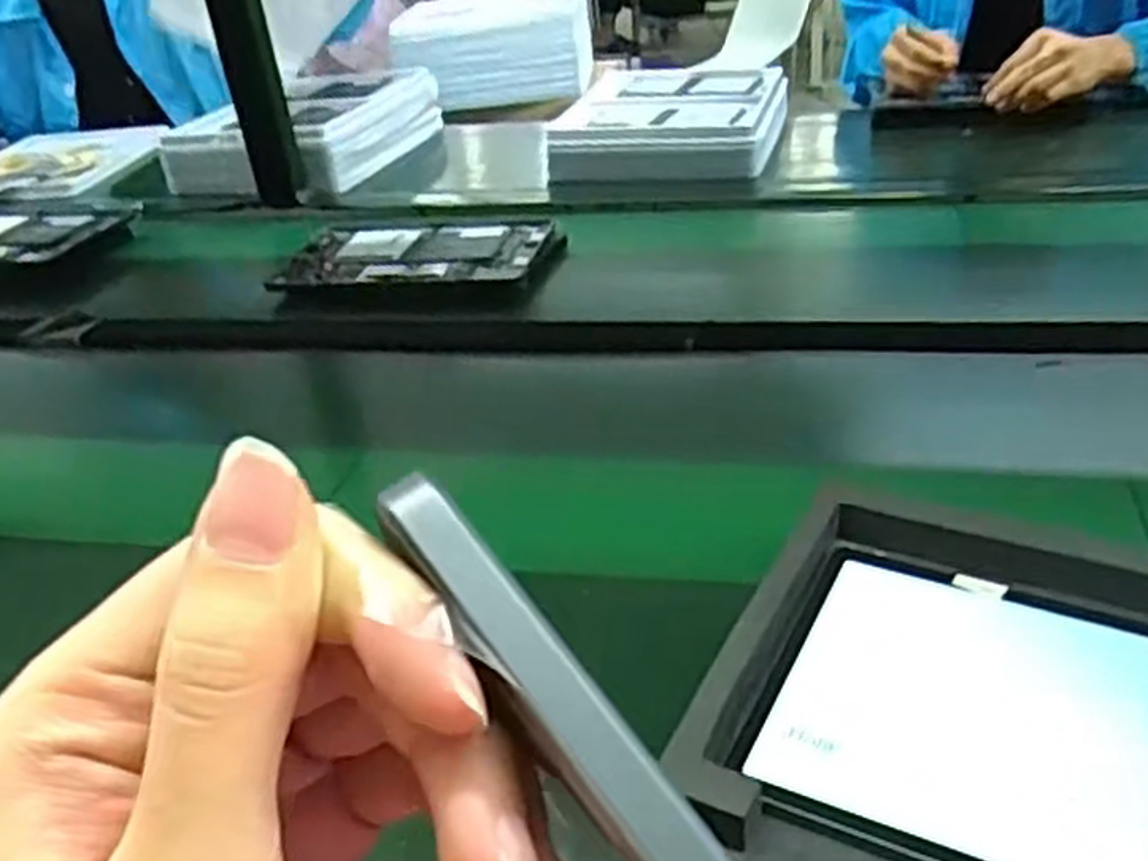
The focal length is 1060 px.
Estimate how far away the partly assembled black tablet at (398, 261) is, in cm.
107.1
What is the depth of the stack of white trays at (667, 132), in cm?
137.9
